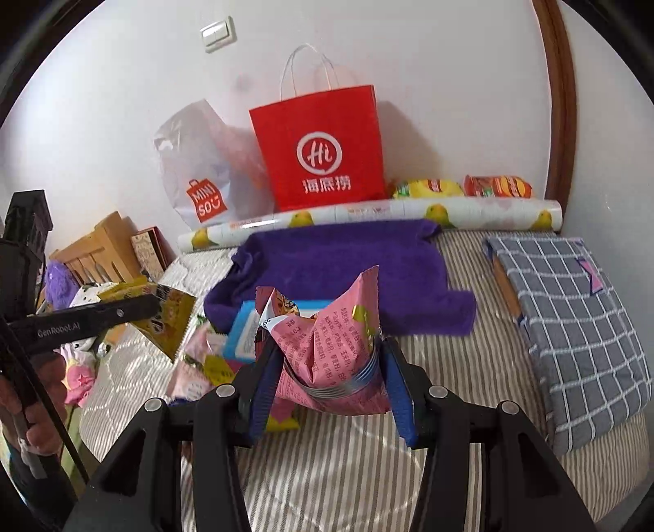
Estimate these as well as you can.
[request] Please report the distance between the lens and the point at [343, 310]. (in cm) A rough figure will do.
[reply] 11
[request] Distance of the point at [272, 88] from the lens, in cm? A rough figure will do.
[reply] 44
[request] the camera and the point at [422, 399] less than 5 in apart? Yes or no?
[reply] Yes.
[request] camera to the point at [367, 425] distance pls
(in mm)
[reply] 218
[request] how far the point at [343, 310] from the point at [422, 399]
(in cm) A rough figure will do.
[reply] 5
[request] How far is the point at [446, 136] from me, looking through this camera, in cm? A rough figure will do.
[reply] 46
